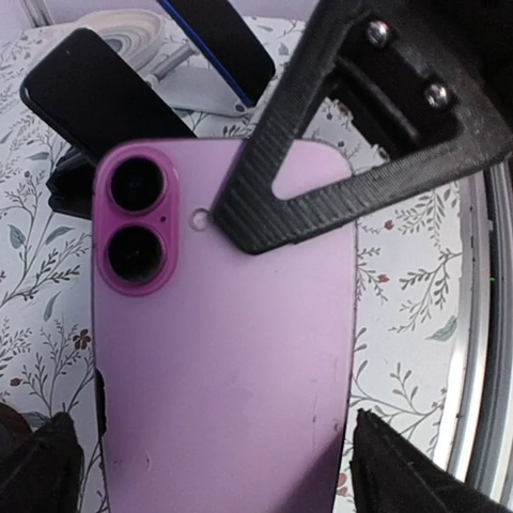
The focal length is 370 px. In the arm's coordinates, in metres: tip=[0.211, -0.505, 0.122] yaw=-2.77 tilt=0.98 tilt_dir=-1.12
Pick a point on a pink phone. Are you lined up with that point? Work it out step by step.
Pink phone: at (223, 346)
Where the gripper would land if lowered straight down: (215, 436)
Error right in the picture ≈ 0.004 m
Error up in the picture ≈ 0.022 m
Picture right, in the arm's axes = (cos(yaw), sin(yaw)) = (cos(-2.77), sin(-2.77)) = (-0.932, -0.363)
Picture up, in the arm's axes = (-sin(yaw), cos(yaw)) = (0.363, -0.932)
Move = error right × picture right + error up × picture up = 0.004 × (-0.932, -0.363) + 0.022 × (0.363, -0.932) = (0.004, -0.022) m
Target = tip + move = (0.211, -0.505) + (0.004, -0.022) = (0.215, -0.527) m
Distance to move = √(0.004² + (-0.022)²) = 0.022 m
Lined up (within 0.02 m)? 0.022 ≥ 0.02, so no
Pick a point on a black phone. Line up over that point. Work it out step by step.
Black phone: at (83, 90)
Where the gripper would land if lowered straight down: (215, 436)
Error right in the picture ≈ -0.078 m
Error up in the picture ≈ 0.175 m
Picture right, in the arm's axes = (cos(yaw), sin(yaw)) = (cos(-2.77), sin(-2.77)) = (-0.932, -0.363)
Picture up, in the arm's axes = (-sin(yaw), cos(yaw)) = (0.363, -0.932)
Move = error right × picture right + error up × picture up = -0.078 × (-0.932, -0.363) + 0.175 × (0.363, -0.932) = (0.136, -0.135) m
Target = tip + move = (0.211, -0.505) + (0.136, -0.135) = (0.347, -0.640) m
Distance to move = √(0.136² + (-0.135)²) = 0.192 m
Already lined up (within 0.02 m)? 0.192 ≥ 0.02, so no
